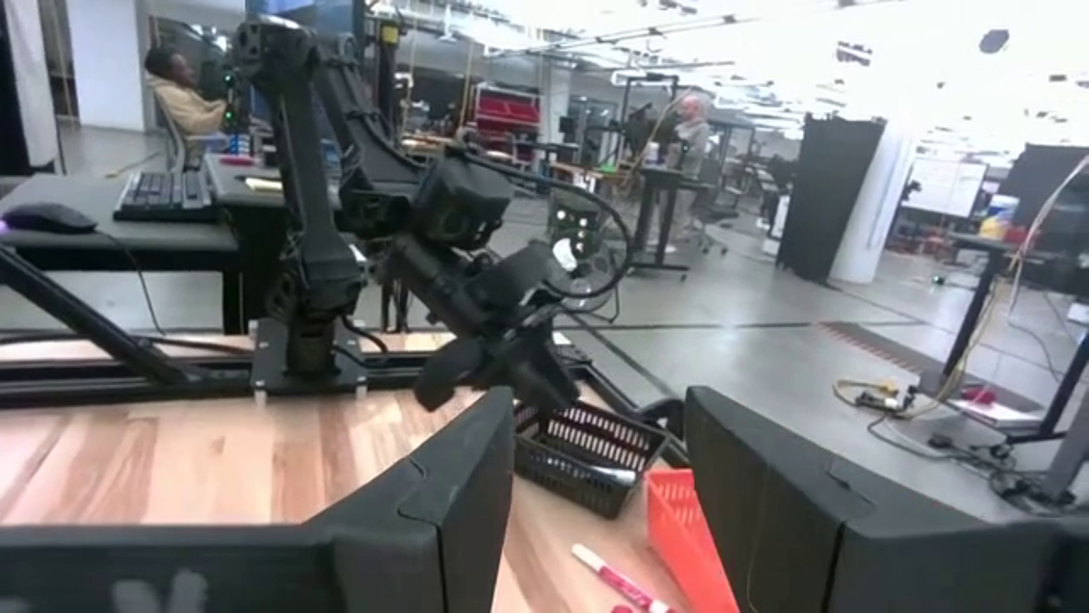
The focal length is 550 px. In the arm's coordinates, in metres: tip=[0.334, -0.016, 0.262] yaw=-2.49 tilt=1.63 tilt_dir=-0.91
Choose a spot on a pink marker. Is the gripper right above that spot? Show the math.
Pink marker: pixel (621, 584)
Spot straight below the gripper: below the picture
Offset right in the picture ≈ 0.105 m
Offset up in the picture ≈ 0.251 m
Picture right, in the arm's axes = (cos(yaw), sin(yaw)) = (cos(-2.49), sin(-2.49)) = (-0.795, -0.606)
Picture up, in the arm's axes = (-sin(yaw), cos(yaw)) = (0.606, -0.795)
Move = offset right × picture right + offset up × picture up = 0.105 × (-0.795, -0.606) + 0.251 × (0.606, -0.795) = (0.069, -0.263) m
New position = tip + move = (0.334, -0.016) + (0.069, -0.263) = (0.403, -0.279) m
Distance to move = √(0.069² + (-0.263)²) = 0.272 m
Lined up (within 0.02 m)? 0.272 ≥ 0.02, so no
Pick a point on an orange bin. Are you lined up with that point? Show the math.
Orange bin: pixel (683, 542)
Spot straight below the gripper: below the picture
Offset right in the picture ≈ 0.143 m
Offset up in the picture ≈ 0.257 m
Picture right, in the arm's axes = (cos(yaw), sin(yaw)) = (cos(-2.49), sin(-2.49)) = (-0.795, -0.606)
Picture up, in the arm's axes = (-sin(yaw), cos(yaw)) = (0.606, -0.795)
Move = offset right × picture right + offset up × picture up = 0.143 × (-0.795, -0.606) + 0.257 × (0.606, -0.795) = (0.042, -0.291) m
New position = tip + move = (0.334, -0.016) + (0.042, -0.291) = (0.376, -0.307) m
Distance to move = √(0.042² + (-0.291)²) = 0.294 m
Lined up (within 0.02 m)? 0.294 ≥ 0.02, so no
